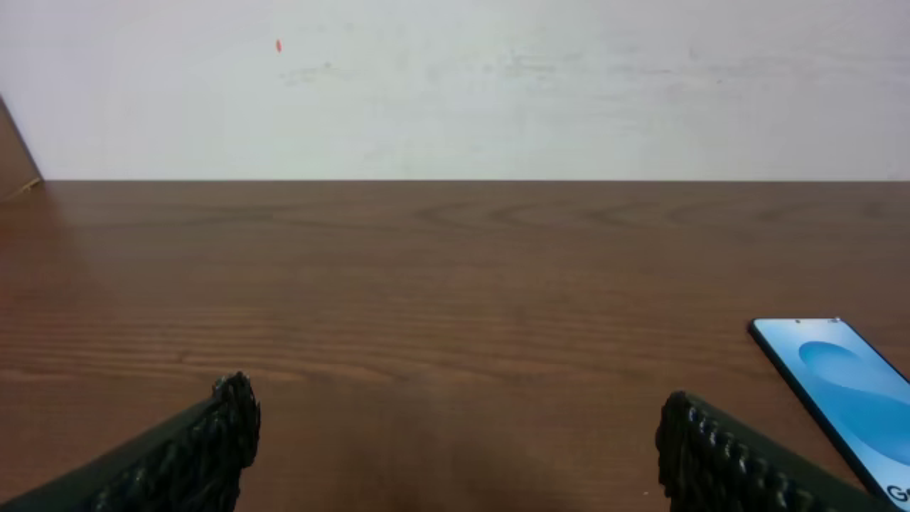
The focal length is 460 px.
How far does the phone sit to either side of the jaws? [meters] Answer: My estimate is 0.264 meters to the right.
if the hand moves 0.07 meters straight ahead, does it still fall short of the phone Answer: yes
